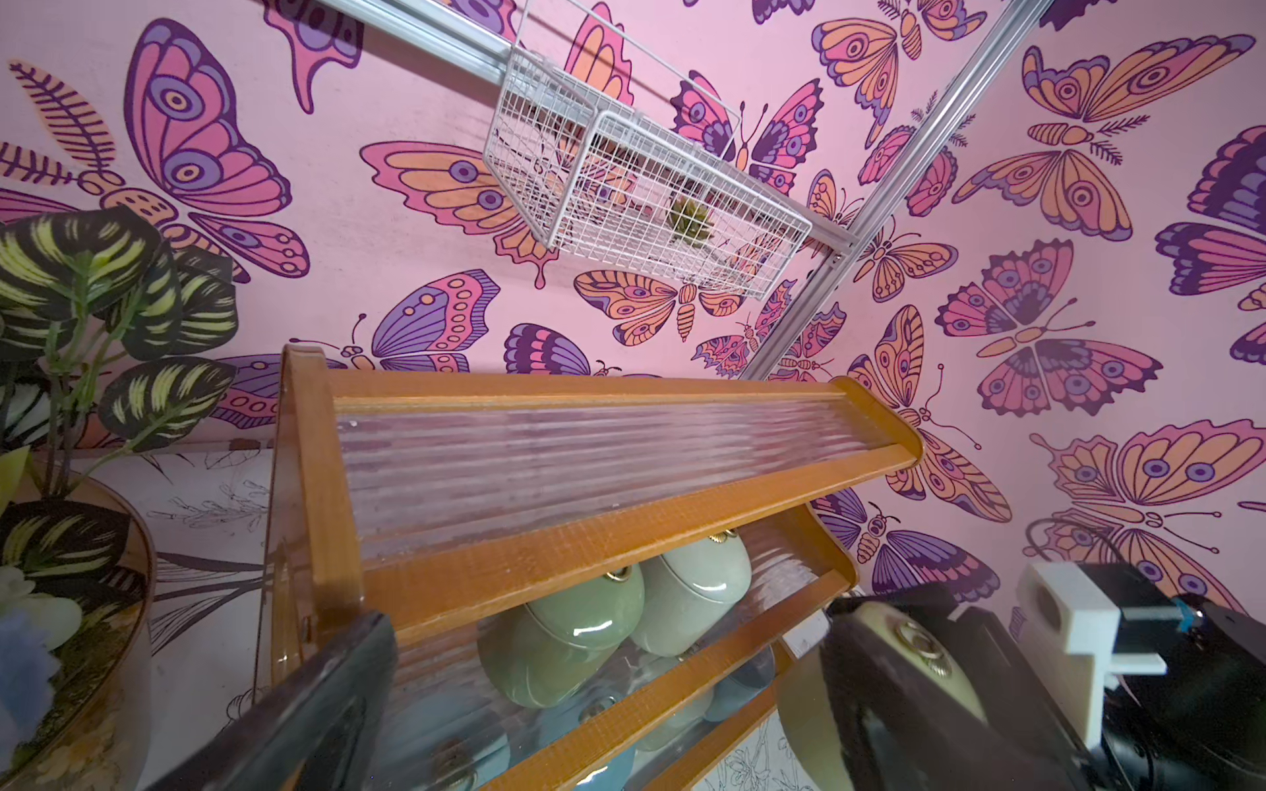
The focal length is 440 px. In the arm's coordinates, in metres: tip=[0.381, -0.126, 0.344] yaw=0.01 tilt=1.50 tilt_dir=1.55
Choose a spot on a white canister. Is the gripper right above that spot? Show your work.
White canister: pixel (696, 578)
Where the gripper would land: (539, 735)
Error right in the picture ≈ 0.104 m
Error up in the picture ≈ 0.117 m
Picture right, in the arm's axes = (cos(yaw), sin(yaw)) = (cos(0.01), sin(0.01)) = (1.000, 0.010)
Picture up, in the arm's axes = (-sin(yaw), cos(yaw)) = (-0.010, 1.000)
Move = error right · picture right + error up · picture up = 0.104 · (1.000, 0.010) + 0.117 · (-0.010, 1.000) = (0.103, 0.118) m
New position = tip + move = (0.381, -0.126) + (0.103, 0.118) = (0.484, -0.008) m
Length of the move = √(0.103² + 0.118²) = 0.157 m
Lined up (within 0.02 m)? 0.157 ≥ 0.02, so no
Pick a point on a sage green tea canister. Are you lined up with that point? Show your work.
Sage green tea canister: pixel (547, 644)
Where the gripper would land: (539, 735)
Error right in the picture ≈ 0.021 m
Error up in the picture ≈ 0.067 m
Picture right, in the arm's axes = (cos(yaw), sin(yaw)) = (cos(0.01), sin(0.01)) = (1.000, 0.010)
Picture up, in the arm's axes = (-sin(yaw), cos(yaw)) = (-0.010, 1.000)
Move = error right · picture right + error up · picture up = 0.021 · (1.000, 0.010) + 0.067 · (-0.010, 1.000) = (0.020, 0.067) m
New position = tip + move = (0.381, -0.126) + (0.020, 0.067) = (0.401, -0.059) m
Length of the move = √(0.020² + 0.067²) = 0.070 m
Lined up (within 0.02 m)? 0.070 ≥ 0.02, so no
